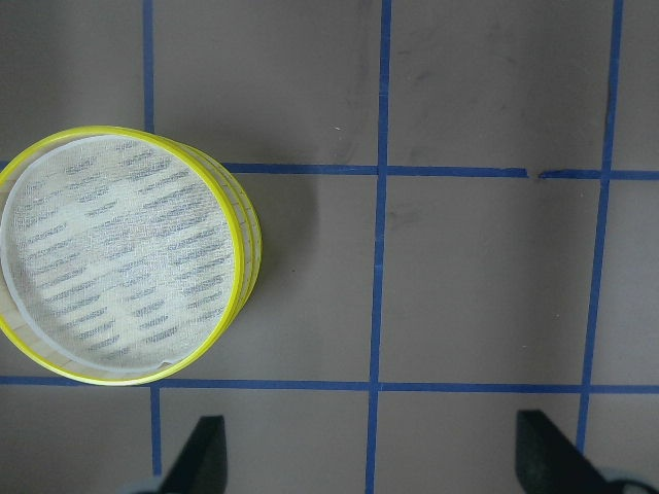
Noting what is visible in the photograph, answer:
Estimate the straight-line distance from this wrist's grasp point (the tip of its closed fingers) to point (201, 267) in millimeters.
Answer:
299

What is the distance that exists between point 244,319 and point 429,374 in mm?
214

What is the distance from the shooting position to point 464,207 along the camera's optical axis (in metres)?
0.506

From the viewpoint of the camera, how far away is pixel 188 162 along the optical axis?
378mm

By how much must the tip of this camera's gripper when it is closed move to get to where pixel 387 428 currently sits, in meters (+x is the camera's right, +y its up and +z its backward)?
(0.048, -0.149, -0.379)

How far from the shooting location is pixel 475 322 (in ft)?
1.716

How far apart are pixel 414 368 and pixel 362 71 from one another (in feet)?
1.064

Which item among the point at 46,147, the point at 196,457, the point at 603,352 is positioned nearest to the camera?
the point at 196,457

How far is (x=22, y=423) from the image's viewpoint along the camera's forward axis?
21.11 inches

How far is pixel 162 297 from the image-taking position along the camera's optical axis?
0.429 m

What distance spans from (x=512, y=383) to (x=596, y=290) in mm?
137

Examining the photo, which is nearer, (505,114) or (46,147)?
(46,147)

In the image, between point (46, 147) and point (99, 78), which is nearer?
point (46, 147)

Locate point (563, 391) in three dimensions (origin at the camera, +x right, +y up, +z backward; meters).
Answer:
(0.256, -0.166, -0.534)

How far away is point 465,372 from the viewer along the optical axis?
1.740 feet

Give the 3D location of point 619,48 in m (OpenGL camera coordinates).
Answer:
(0.291, 0.200, -0.485)

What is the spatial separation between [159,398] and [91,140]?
0.970ft

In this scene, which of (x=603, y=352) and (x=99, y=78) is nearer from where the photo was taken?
(x=99, y=78)

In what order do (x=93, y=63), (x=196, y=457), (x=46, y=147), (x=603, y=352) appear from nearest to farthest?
(x=196, y=457) → (x=46, y=147) → (x=93, y=63) → (x=603, y=352)

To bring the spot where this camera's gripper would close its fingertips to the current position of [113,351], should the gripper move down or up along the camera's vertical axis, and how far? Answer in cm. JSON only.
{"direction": "down", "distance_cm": 3.8}

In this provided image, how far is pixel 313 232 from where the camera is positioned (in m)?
0.509

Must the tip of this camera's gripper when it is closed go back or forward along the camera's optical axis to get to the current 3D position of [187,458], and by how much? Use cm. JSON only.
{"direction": "back", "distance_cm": 4.0}

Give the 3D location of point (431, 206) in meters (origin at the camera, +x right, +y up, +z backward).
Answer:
(0.102, 0.040, -0.506)

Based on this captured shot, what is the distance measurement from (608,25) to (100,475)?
0.739 meters

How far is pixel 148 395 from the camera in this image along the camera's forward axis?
0.532 m

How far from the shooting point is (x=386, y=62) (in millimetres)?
487

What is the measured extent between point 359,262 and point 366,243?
0.022m
